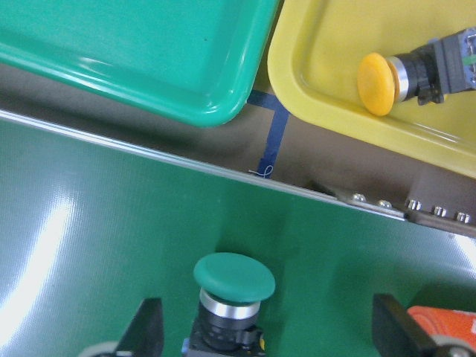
Cropping in from just one edge, from which edge, bottom or top, would the yellow button near (375, 85) survive longer than the green button near (235, 278)?

bottom

With x increasing to the right across the image, is the x-coordinate of the yellow button near (375, 85) greater than that of the green button near (235, 278)?

yes

Of the two ends of the x-interval covering the yellow button near (375, 85) and the green button near (235, 278), which, right or left, is set by the green button near (235, 278)?

left

